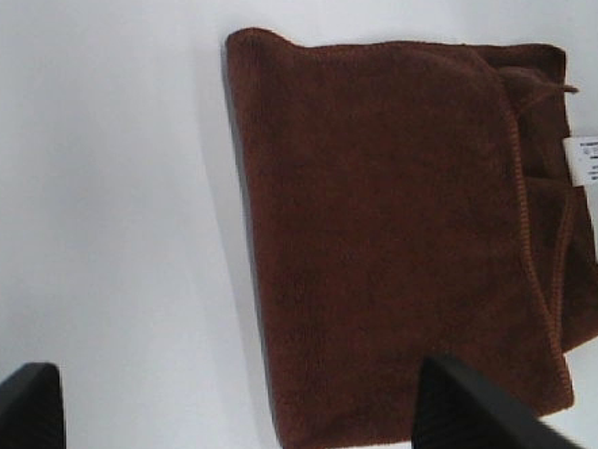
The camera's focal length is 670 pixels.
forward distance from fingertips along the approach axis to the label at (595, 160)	24cm
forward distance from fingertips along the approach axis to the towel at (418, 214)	19cm
